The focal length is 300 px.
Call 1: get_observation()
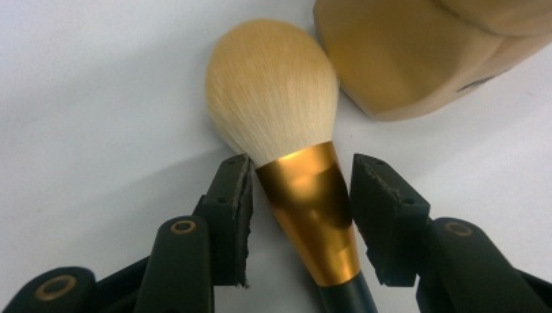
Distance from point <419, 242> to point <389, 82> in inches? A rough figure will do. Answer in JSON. {"answer_in": 2}
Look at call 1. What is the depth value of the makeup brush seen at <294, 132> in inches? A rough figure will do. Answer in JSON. {"answer_in": 3}
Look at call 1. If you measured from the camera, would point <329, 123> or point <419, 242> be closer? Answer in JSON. {"answer": "point <419, 242>"}
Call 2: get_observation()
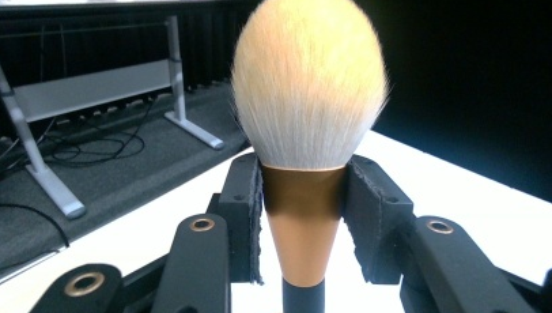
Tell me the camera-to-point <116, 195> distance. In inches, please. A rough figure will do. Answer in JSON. {"answer_in": 51}
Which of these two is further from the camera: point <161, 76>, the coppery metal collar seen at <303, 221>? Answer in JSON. {"answer": "point <161, 76>"}
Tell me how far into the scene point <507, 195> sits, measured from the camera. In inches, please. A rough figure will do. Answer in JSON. {"answer_in": 16}
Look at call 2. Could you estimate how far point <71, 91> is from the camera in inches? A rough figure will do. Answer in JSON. {"answer_in": 53}
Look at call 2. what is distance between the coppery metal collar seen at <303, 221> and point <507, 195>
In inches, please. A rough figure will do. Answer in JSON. {"answer_in": 17}
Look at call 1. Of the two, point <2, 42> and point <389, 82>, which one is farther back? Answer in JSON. {"answer": "point <2, 42>"}
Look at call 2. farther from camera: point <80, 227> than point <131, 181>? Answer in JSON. {"answer": false}
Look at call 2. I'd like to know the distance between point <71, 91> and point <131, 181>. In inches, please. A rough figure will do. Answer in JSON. {"answer_in": 19}
